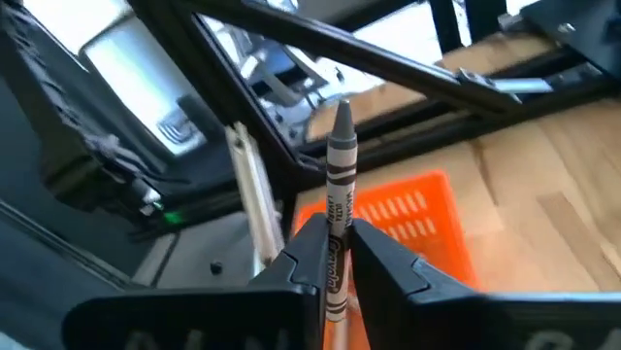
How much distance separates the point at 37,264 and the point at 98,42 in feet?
3.508

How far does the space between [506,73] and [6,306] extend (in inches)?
76.46

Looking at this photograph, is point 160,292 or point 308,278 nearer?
point 160,292

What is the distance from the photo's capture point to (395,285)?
6.5 cm

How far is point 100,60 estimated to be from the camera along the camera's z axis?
4.251 feet

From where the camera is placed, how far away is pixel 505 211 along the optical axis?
23.3 cm

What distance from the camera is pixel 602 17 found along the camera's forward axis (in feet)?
0.975

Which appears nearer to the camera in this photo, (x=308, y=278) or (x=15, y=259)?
(x=308, y=278)

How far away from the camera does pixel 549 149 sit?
25.2cm

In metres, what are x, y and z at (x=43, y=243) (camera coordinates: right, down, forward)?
(-1.324, 0.327, 1.514)

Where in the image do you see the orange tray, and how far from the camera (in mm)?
[408, 219], 231 mm

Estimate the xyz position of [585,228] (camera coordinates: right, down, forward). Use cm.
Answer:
(17.2, 3.4, 19.9)

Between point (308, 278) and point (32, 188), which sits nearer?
point (308, 278)

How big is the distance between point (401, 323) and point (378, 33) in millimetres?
643

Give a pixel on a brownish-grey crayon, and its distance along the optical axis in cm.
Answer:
[339,159], 9.0 cm

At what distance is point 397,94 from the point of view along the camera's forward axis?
1.393ft

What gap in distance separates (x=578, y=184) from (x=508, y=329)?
0.246m

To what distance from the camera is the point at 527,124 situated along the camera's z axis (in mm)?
282

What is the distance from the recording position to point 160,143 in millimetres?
1448
